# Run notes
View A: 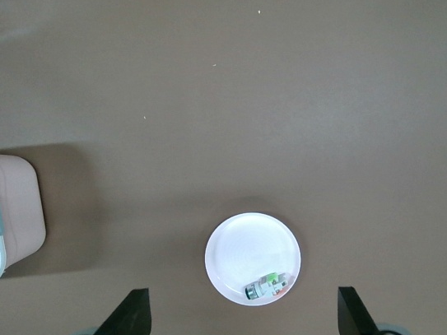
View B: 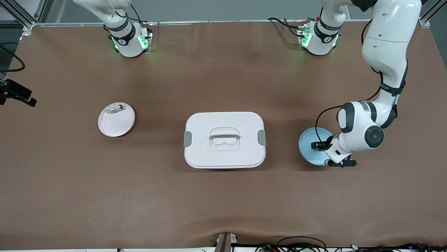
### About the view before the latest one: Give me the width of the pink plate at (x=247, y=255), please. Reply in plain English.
It's about 0.183 metres across.

